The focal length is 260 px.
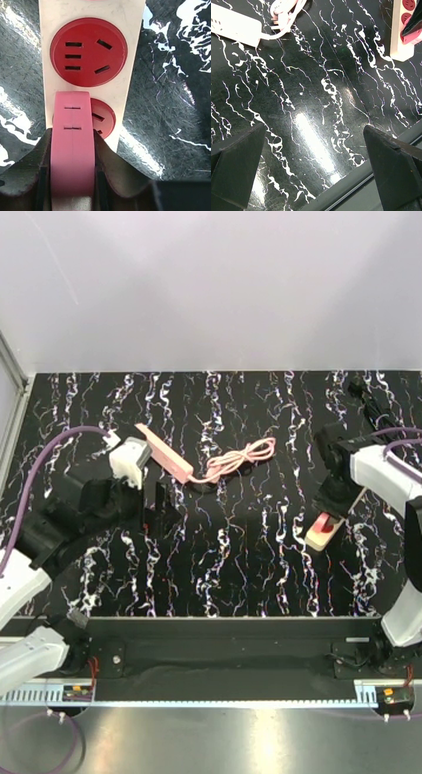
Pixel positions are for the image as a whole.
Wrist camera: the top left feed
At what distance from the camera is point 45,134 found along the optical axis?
0.429 feet

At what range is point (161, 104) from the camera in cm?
18.8

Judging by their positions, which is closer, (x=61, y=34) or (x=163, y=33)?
(x=61, y=34)

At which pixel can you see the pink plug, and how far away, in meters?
(72,115), 0.121 meters

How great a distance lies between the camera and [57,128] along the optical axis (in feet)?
0.376

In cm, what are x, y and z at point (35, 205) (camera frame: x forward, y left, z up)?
(7.6, 2.1, -3.0)

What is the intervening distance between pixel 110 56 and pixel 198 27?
0.061 m

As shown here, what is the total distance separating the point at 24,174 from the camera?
0.081 m

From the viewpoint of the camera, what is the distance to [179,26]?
152 mm

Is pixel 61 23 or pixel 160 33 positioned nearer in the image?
pixel 61 23

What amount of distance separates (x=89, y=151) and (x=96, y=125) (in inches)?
1.83

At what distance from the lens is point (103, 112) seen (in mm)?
146

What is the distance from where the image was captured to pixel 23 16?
0.453 ft

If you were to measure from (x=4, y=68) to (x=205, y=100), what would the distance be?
138 millimetres

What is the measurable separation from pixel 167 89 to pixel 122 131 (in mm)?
48

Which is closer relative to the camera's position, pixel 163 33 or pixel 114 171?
pixel 114 171

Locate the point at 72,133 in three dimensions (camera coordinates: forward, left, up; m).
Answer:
(0.113, 0.015, -0.012)

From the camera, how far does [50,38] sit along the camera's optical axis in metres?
0.118
